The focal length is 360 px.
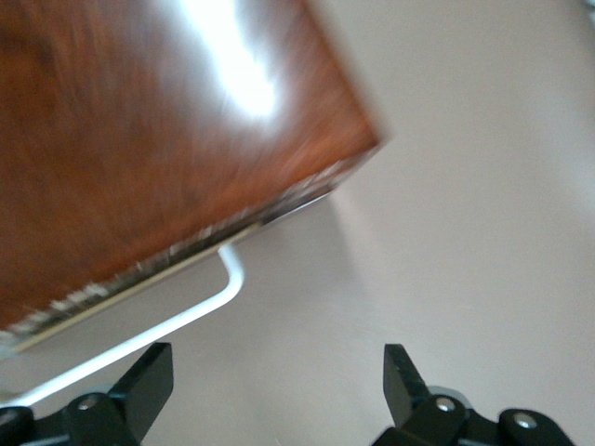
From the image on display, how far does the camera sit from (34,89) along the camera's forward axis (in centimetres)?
15.1

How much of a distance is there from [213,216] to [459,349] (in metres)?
0.33

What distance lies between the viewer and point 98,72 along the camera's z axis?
153 mm

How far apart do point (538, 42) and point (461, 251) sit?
0.24 metres

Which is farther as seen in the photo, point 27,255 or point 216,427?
point 216,427

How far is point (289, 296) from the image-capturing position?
368 millimetres

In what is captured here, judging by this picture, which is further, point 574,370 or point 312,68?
point 574,370

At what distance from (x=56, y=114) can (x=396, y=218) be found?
0.30 meters

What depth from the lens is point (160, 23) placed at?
15.5 cm

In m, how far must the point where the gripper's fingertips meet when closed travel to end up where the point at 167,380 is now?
0.05

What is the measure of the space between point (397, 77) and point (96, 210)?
1.094 ft

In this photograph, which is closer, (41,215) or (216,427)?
(41,215)

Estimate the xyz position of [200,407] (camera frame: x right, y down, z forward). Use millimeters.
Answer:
(-101, 182, 360)

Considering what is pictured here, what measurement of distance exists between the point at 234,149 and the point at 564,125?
399 mm

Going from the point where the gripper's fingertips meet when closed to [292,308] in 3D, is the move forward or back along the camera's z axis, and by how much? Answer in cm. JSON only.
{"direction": "forward", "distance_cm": 20.3}

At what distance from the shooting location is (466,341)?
1.230 feet

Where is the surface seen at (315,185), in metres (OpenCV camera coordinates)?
(0.008, -0.022, 0.193)

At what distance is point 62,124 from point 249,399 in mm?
307

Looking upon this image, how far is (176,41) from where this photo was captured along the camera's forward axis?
155 millimetres

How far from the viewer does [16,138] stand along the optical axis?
15.0 cm

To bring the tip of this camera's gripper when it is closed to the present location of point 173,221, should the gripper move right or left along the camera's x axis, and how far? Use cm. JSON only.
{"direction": "left", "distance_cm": 4.4}

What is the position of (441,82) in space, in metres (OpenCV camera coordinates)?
(0.150, -0.155, 0.383)

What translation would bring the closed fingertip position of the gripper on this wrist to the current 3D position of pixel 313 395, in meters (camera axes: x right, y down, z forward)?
(0.024, 0.110, 0.202)

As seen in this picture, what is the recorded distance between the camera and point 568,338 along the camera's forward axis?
0.38 metres

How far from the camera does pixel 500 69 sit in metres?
0.39
